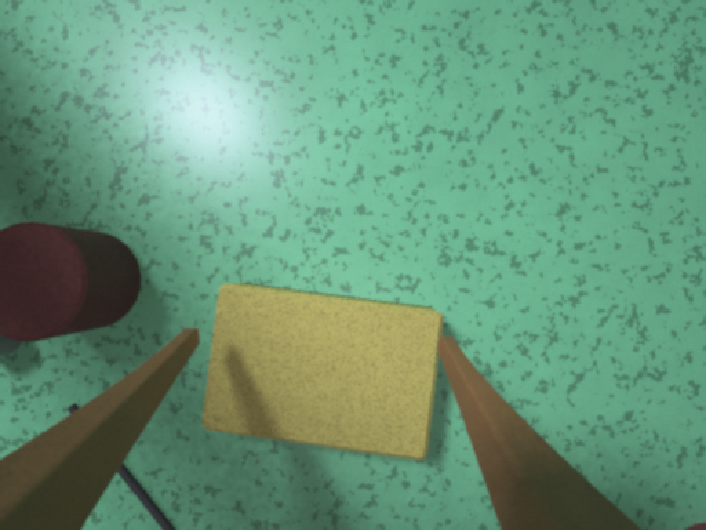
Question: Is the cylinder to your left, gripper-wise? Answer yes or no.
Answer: yes

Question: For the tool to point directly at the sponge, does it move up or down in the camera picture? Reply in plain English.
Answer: Move down in the image.

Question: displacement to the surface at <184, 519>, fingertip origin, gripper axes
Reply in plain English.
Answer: The move is 3 inches left, 4 inches down and 0 inches forward.

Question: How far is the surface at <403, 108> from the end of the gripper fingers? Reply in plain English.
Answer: 5 inches in a straight line.

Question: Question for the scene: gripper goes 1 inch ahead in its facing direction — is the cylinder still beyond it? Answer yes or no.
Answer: no

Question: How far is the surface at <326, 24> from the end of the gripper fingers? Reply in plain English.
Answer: Something like 6 inches.

